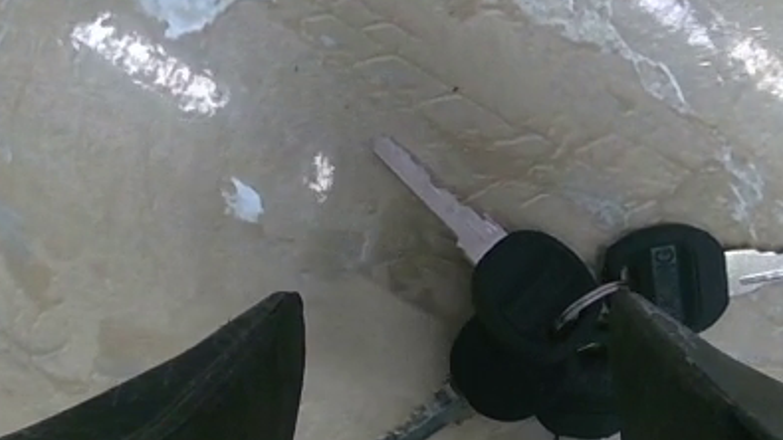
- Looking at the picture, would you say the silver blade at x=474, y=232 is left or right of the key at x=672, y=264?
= left
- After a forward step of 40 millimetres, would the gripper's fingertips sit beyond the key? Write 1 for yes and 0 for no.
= 1
